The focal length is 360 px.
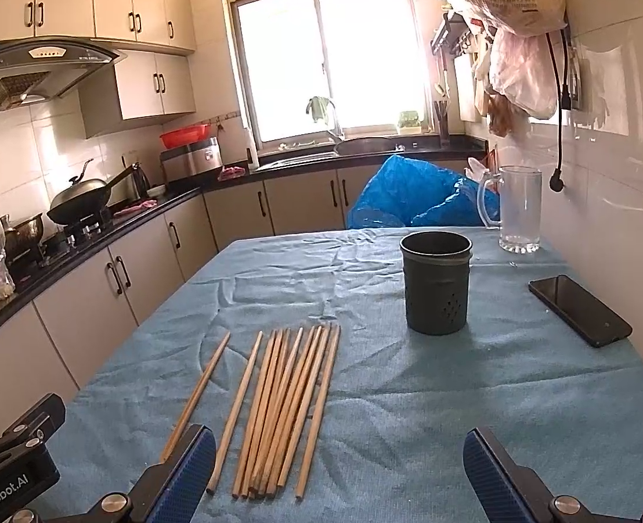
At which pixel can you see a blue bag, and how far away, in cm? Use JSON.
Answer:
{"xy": [415, 191], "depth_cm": 99.1}

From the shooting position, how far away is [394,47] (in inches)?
75.31

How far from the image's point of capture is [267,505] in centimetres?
21.6

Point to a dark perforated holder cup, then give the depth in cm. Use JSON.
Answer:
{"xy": [436, 290], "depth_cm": 36.8}

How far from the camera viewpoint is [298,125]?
225.8cm

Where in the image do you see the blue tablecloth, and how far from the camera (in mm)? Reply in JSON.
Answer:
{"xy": [403, 441], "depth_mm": 254}

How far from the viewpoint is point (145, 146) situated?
209.1 centimetres

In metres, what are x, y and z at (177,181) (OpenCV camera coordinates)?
(-0.787, -0.466, 1.829)

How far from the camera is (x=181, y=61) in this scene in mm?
1993

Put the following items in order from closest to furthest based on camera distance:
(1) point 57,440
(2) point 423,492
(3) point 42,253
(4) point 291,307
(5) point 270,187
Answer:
(2) point 423,492, (1) point 57,440, (4) point 291,307, (3) point 42,253, (5) point 270,187

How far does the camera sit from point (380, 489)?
216mm

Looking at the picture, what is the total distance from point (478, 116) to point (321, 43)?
1127mm

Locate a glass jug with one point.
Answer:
(517, 208)

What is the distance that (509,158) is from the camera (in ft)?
3.768

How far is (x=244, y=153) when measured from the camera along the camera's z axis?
2.254m

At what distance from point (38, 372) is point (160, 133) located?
6.267 ft

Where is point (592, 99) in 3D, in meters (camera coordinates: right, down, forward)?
(0.516, -0.357, 0.501)

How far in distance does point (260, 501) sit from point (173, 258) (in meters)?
1.499

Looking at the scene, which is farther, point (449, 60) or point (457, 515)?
point (449, 60)

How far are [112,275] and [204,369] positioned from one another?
100.6 centimetres

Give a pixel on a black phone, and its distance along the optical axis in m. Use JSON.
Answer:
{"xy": [579, 311], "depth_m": 0.368}

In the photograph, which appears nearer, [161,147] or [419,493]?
[419,493]
